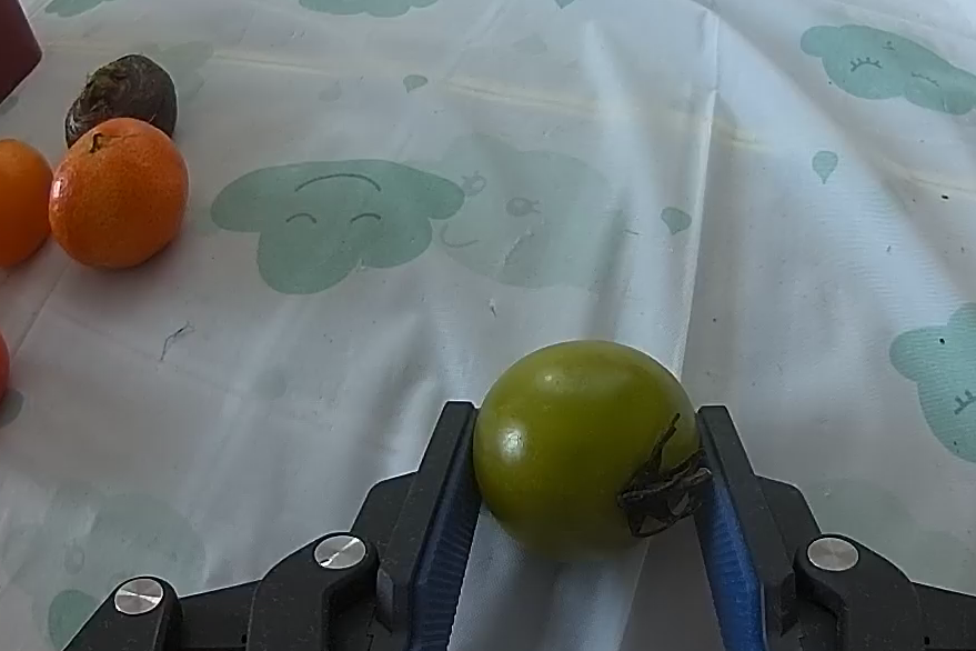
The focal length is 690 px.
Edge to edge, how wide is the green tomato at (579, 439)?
0.04 m
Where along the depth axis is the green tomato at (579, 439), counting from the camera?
0.10 m
